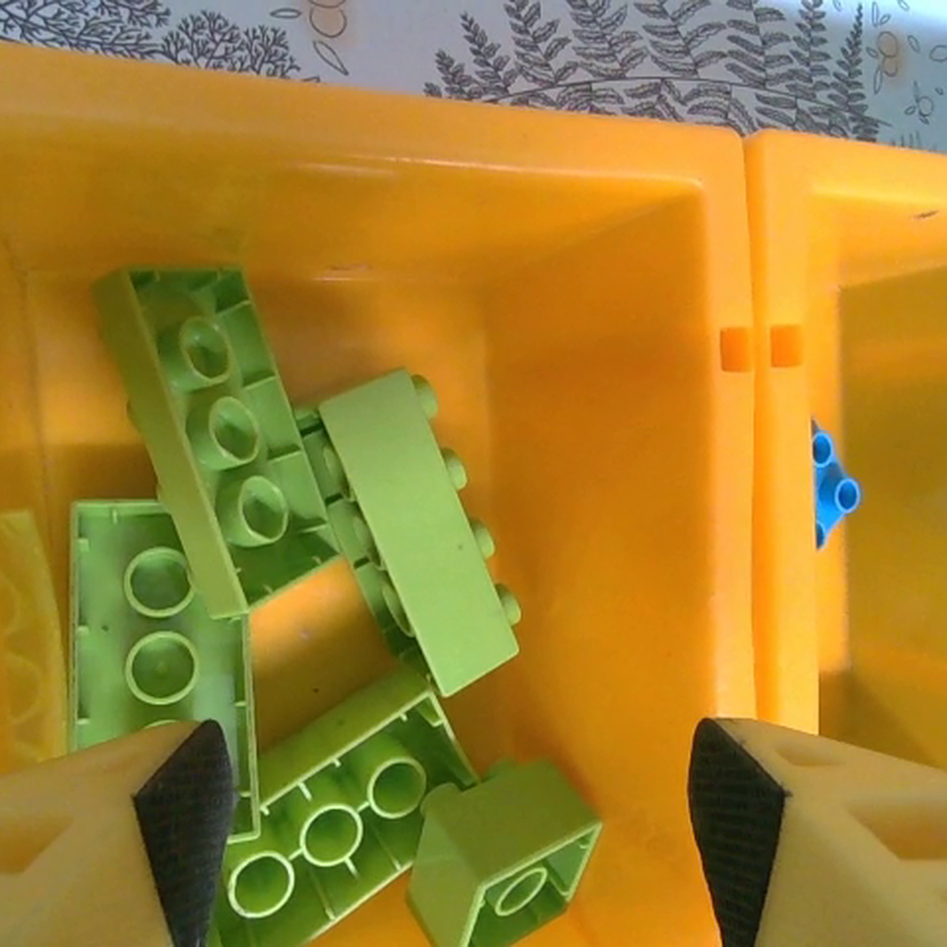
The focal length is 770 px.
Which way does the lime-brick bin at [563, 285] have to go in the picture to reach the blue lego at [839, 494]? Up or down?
Down.
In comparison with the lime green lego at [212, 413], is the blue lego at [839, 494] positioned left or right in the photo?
Right.
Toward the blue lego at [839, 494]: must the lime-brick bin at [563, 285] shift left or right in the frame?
Right.
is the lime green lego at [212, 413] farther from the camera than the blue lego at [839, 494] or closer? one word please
Closer.
